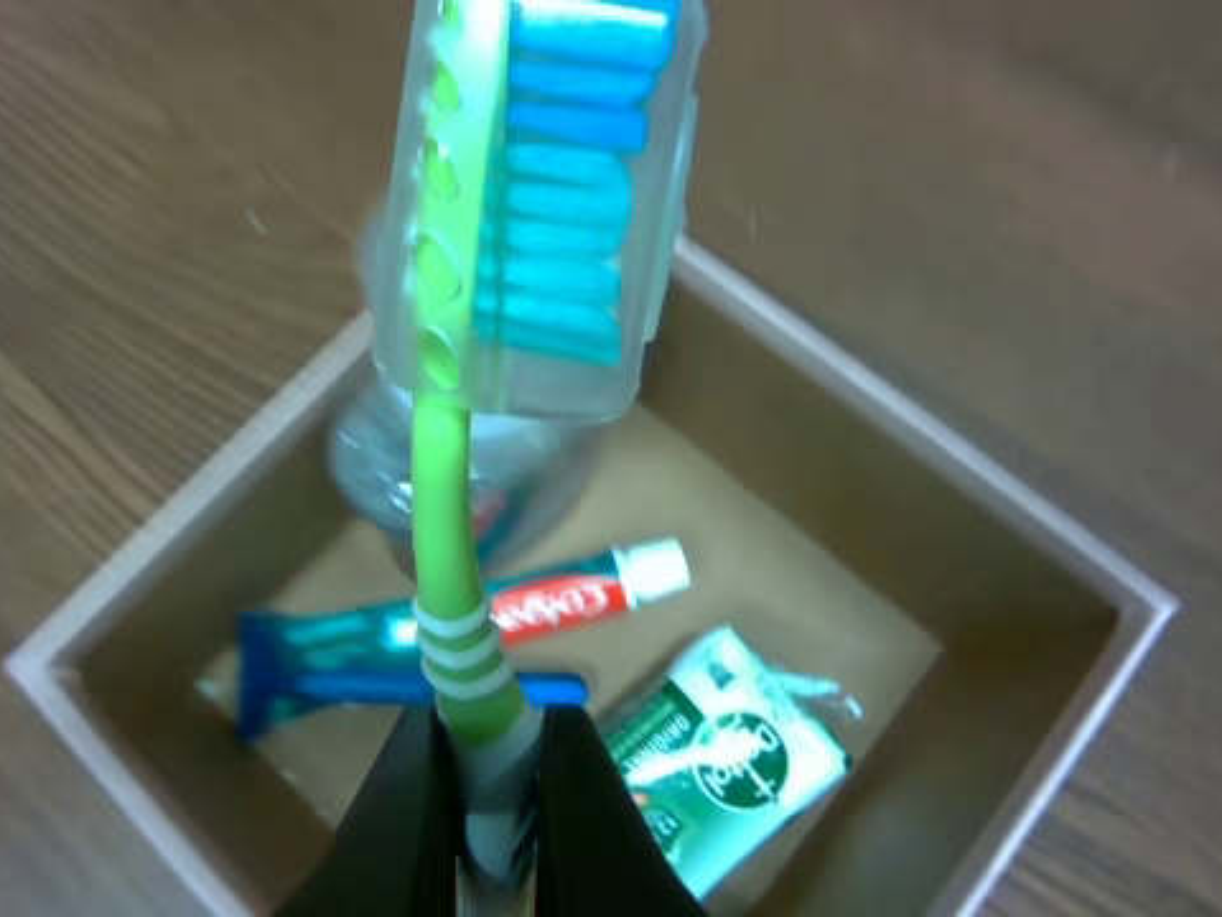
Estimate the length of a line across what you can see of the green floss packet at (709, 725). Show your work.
Actual size ≈ 5.3 cm
Edges: (665, 674), (790, 819)
Size in pixels = √((790 − 665)² + (819 − 674)²) = 191 px
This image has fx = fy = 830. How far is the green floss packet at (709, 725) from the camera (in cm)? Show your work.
Depth = focal length × actual size / size in pixels = 830 × 5.3 / 191 = 23.0 cm
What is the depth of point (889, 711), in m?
0.271
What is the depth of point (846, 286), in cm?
32.3
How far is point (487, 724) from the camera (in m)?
0.080
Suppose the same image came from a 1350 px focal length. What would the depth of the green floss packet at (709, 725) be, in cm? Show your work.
Depth = focal length × actual size / size in pixels = 1350 × 5.3 / 191 = 37.5 cm
